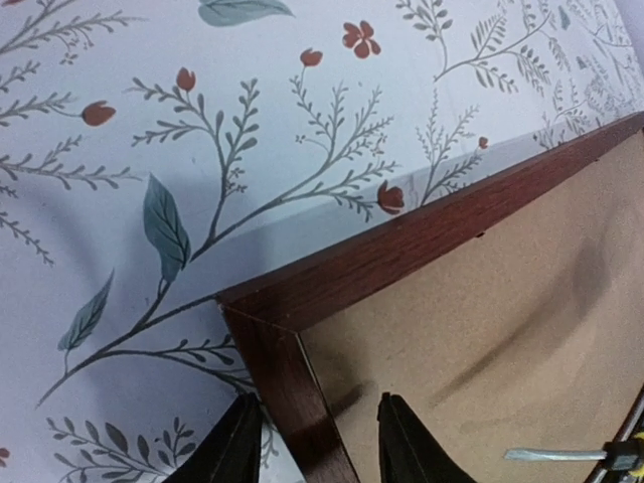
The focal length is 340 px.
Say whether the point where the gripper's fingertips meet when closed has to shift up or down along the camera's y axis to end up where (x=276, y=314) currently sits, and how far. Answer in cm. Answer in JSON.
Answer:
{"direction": "up", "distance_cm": 3.2}

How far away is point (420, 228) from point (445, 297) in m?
0.031

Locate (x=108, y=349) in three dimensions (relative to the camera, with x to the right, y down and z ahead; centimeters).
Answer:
(-5.9, 3.2, 8.1)

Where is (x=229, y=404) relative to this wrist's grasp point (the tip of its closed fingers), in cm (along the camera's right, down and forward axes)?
(-2.8, -0.1, 0.1)

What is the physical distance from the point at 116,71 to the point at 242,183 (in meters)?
0.052

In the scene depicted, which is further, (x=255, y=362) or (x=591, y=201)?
(x=591, y=201)

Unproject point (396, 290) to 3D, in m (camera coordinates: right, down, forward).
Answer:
(0.025, 0.017, 0.107)

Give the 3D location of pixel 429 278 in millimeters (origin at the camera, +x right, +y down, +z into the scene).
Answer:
(38, 14, 112)

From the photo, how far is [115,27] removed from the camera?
0.079m

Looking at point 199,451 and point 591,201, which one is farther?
point 591,201

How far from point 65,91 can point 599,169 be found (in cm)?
28.4

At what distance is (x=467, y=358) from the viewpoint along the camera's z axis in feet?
0.400

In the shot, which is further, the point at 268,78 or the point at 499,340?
the point at 499,340

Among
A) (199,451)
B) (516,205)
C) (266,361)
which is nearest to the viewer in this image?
(199,451)

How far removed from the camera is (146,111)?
8.5cm

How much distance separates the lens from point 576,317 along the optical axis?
6.37 inches

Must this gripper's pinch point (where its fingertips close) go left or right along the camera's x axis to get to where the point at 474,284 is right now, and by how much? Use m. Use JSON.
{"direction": "right", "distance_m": 0.059}

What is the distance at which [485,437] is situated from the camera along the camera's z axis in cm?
13.1

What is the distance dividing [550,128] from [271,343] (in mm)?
188

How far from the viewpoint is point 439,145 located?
125 millimetres

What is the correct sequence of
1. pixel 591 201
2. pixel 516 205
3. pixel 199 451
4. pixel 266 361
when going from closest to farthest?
pixel 199 451, pixel 266 361, pixel 516 205, pixel 591 201

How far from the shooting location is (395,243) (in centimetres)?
9.8

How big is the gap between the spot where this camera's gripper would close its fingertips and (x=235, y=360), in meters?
0.029

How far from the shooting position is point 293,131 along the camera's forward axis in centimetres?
10.2

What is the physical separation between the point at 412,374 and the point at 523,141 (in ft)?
0.412

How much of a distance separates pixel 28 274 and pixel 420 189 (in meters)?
0.130

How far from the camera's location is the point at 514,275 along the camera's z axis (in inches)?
5.23
